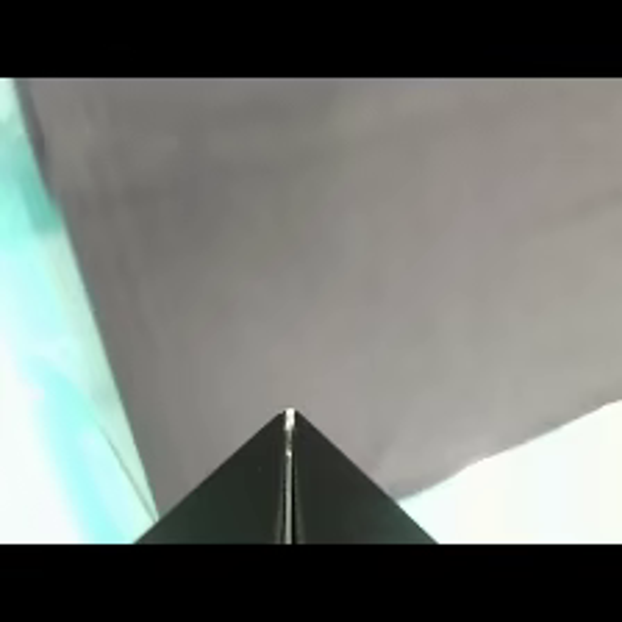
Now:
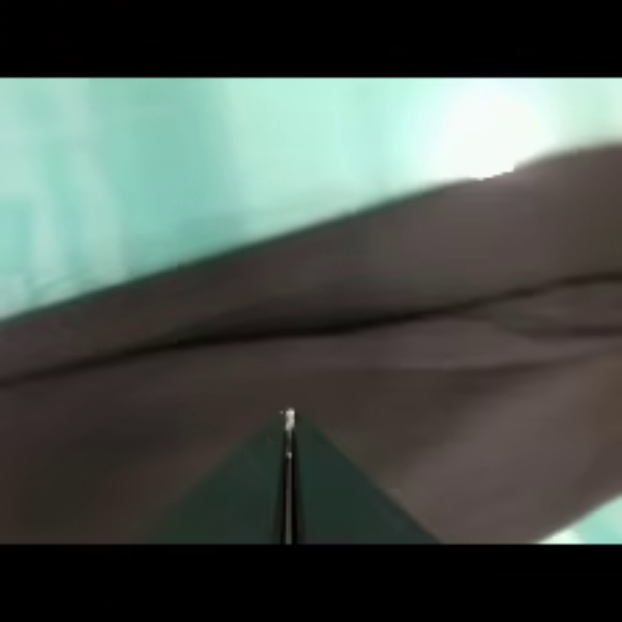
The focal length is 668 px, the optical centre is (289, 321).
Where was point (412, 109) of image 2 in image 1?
out of view
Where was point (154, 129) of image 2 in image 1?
out of view
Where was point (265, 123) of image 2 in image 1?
out of view
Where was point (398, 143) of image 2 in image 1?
out of view
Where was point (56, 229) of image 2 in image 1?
out of view
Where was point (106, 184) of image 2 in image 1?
out of view
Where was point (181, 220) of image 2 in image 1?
out of view
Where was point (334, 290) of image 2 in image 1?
out of view
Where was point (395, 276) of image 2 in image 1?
out of view
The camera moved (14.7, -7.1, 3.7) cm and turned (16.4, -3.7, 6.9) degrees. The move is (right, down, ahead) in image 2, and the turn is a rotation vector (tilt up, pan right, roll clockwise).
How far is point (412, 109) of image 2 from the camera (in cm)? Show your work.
In image 1: out of view, so can't triangulate
Estimated depth ≈ 29.0 cm
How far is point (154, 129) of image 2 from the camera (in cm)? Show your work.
In image 1: out of view, so can't triangulate
Estimated depth ≈ 25.0 cm
